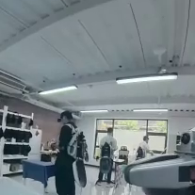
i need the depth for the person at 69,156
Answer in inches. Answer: It's 74.8 inches away.
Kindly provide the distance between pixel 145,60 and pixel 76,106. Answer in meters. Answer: That's roughly 3.177 meters.
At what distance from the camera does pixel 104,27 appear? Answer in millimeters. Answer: About 2232 millimeters from the camera.
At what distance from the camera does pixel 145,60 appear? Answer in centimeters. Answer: It's about 303.1 centimeters away.
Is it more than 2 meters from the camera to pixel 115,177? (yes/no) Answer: Yes
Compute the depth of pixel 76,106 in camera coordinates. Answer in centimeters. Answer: Approximately 542.0 centimeters.
